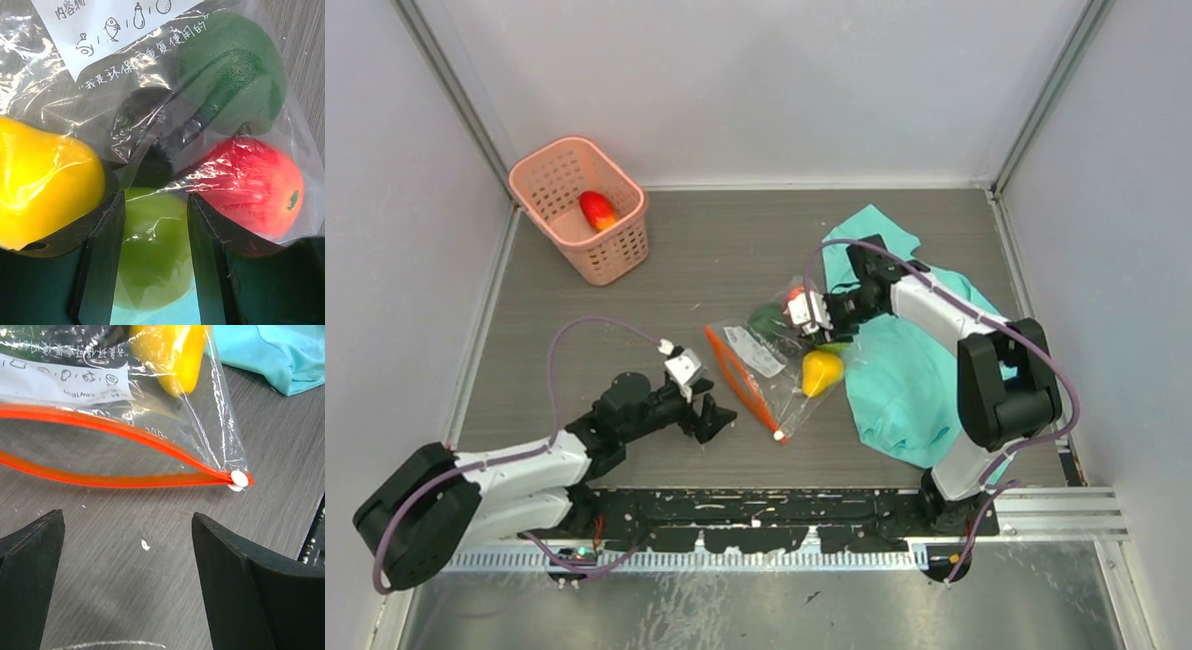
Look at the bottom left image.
Question: What left-right shift would put the TCP in line with the zip-top bag at (200, 416)? I need it in millimeters. Count right as positive.
Answer: +70

Question: By how much should the gripper move forward to bring its tips level with the zip-top bag at (200, 416)? I need it in millimeters.
Answer: 141

